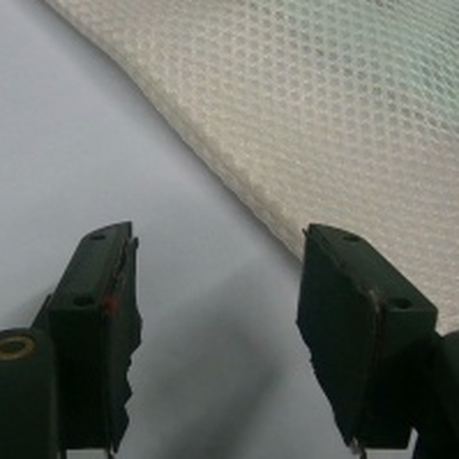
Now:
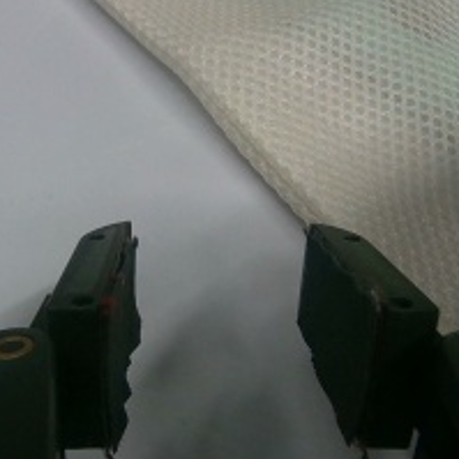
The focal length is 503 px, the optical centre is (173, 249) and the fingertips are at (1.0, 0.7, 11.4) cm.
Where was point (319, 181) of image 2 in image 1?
[264, 165]
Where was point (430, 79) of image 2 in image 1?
[382, 49]
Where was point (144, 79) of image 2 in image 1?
[81, 68]
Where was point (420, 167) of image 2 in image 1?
[374, 144]
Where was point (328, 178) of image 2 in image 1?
[274, 162]
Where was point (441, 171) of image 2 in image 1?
[397, 148]
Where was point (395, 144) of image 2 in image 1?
[347, 120]
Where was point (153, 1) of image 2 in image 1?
out of view
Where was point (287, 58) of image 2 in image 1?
[228, 36]
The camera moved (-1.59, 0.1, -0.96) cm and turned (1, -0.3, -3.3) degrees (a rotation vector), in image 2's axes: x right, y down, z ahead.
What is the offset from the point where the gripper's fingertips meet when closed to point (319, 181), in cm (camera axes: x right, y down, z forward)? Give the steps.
Match in image 1: (264, 165)
Lens distortion: small
Without the rotation = (264, 165) rotated by (-1, 0.3, 3.3) degrees = (271, 179)
Disparity in x = 271 - 319 = -48 px
Pixels from centre = 271 - 173 = 98 px
Depth = (focal length * move right - pixels from centre * move ahead) / disparity = (503 * (-1.59) - 98 * (-0.96)) / (-48) = (-799.77 - (-94.08)) / (-48) = -705.69 / (-48) = 14.7 cm
Right of the camera = (x - centre x) * depth / focal length = (319 - 173) * 14.7 / 503 = 4.3 cm
Down from the camera = (y - centre y) * depth / focal length = (181 - 249) * 14.7 / 503 = -2.0 cm
Offset = (right, down, depth) - fingertips = (4.3, -2.0, 14.7) - (1.0, 0.7, 11.4) = (3.3, -2.7, 3.3) cm
Between the fingers? no
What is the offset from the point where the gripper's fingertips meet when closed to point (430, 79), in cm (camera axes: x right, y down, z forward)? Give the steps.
Match in image 1: (382, 49)
Lens distortion: small
Without the rotation = (382, 49) rotated by (-1, 0.3, 3.3) degrees = (395, 71)
Disparity in x = 395 - 430 = -35 px
Pixels from centre = 395 - 173 = 222 px
Depth = (focal length * move right - pixels from centre * move ahead) / disparity = (503 * (-1.59) - 222 * (-0.96)) / (-35) = (-799.77 - (-213.12)) / (-35) = -586.65 / (-35) = 16.8 cm
Right of the camera = (x - centre x) * depth / focal length = (430 - 173) * 16.8 / 503 = 8.6 cm
Down from the camera = (y - centre y) * depth / focal length = (79 - 249) * 16.8 / 503 = -5.7 cm
Offset = (right, down, depth) - fingertips = (8.6, -5.7, 16.8) - (1.0, 0.7, 11.4) = (7.6, -6.4, 5.4) cm
Between the fingers? no
